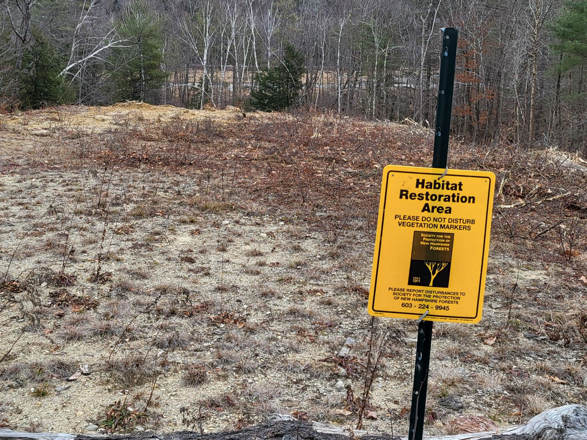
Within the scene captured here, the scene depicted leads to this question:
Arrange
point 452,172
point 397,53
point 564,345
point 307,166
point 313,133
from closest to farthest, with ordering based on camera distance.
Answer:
point 452,172 < point 564,345 < point 307,166 < point 313,133 < point 397,53

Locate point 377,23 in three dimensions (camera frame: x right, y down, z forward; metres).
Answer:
(5.03, -12.01, 34.46)

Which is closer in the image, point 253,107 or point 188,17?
point 253,107

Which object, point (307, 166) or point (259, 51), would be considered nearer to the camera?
point (307, 166)

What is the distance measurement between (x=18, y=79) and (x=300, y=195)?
56.2 ft

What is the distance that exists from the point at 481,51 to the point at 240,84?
15844 millimetres

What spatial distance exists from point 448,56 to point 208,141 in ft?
36.4

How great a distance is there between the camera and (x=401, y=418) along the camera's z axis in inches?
126

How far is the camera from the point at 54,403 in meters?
3.12

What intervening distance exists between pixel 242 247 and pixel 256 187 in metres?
2.72

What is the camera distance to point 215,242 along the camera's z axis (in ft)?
20.5

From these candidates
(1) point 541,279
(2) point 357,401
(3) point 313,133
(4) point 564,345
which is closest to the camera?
(2) point 357,401

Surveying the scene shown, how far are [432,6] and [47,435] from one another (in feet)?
114

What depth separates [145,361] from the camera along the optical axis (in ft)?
11.8

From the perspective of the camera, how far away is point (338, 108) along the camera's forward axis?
28.1 metres

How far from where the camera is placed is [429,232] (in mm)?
1807

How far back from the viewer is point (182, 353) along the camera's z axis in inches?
149

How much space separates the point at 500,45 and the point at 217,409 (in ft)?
92.3

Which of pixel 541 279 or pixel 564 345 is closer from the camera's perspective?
pixel 564 345

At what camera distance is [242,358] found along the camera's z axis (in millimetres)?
3779

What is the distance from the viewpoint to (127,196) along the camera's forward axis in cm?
783

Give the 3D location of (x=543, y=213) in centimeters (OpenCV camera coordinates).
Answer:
(347, -9, 810)

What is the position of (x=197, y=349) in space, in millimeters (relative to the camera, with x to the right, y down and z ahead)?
(-672, 899, 3873)
